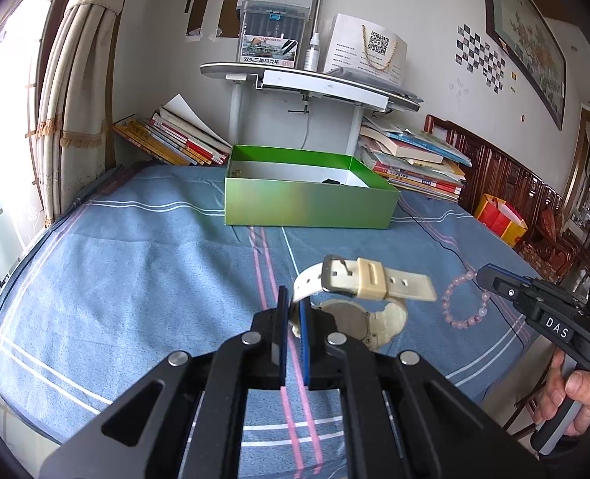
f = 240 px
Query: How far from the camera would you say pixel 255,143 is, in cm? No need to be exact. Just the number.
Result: 66
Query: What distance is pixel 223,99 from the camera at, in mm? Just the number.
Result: 555
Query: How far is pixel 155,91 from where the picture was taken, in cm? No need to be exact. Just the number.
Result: 48
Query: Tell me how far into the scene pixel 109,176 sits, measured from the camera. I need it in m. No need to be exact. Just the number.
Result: 0.38
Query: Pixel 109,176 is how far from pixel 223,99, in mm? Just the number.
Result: 370
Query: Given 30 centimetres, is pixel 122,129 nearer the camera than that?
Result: No
